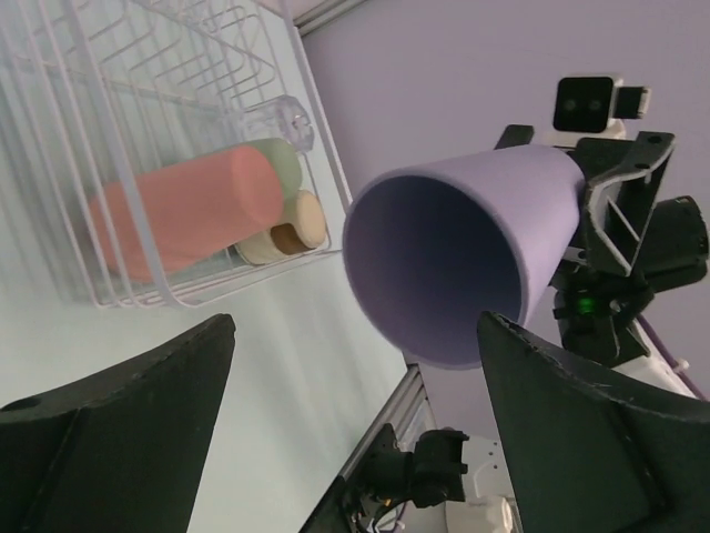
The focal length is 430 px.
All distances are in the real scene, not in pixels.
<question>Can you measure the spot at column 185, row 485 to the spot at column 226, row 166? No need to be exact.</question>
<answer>Estimated: 0.23 metres.</answer>
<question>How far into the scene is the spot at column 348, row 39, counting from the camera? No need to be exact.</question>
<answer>It's about 0.83 metres away.</answer>
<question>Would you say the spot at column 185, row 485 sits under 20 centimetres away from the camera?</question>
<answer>yes</answer>
